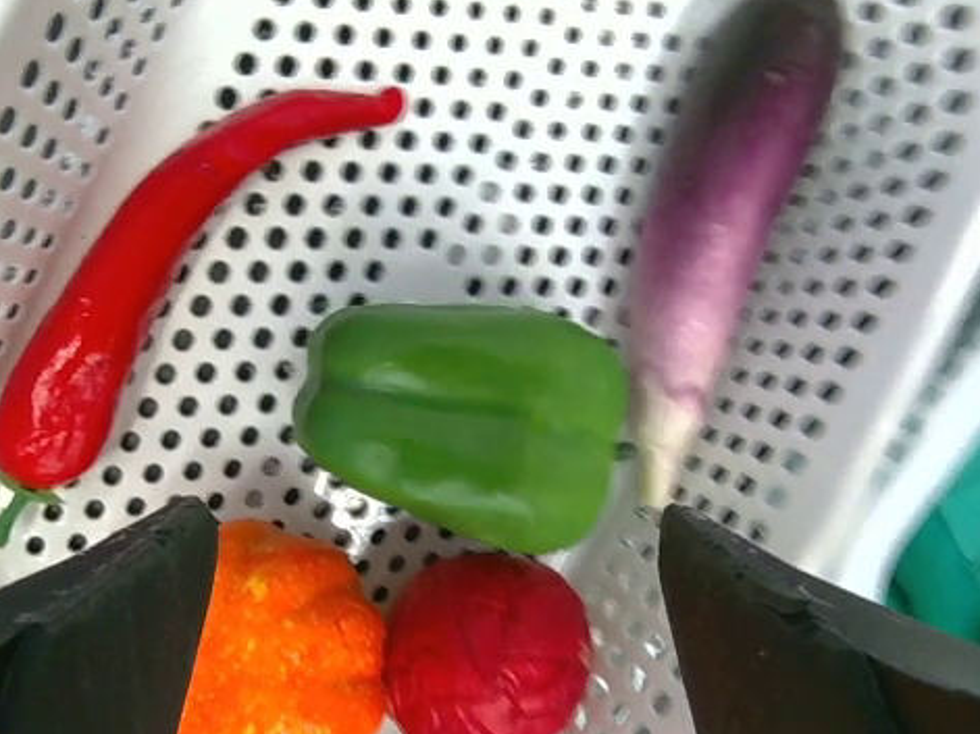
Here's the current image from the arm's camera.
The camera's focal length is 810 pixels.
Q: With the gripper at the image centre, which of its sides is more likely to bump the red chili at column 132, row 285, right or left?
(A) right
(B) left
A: B
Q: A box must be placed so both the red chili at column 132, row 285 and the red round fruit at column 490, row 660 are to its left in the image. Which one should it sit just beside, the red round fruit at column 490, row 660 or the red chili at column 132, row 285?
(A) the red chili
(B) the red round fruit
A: B
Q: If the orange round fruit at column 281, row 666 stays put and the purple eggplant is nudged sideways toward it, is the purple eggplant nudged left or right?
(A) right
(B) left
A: B
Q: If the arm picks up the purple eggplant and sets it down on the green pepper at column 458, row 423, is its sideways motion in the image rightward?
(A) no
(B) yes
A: A
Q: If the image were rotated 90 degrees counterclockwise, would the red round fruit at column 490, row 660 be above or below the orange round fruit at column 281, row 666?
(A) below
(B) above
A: B
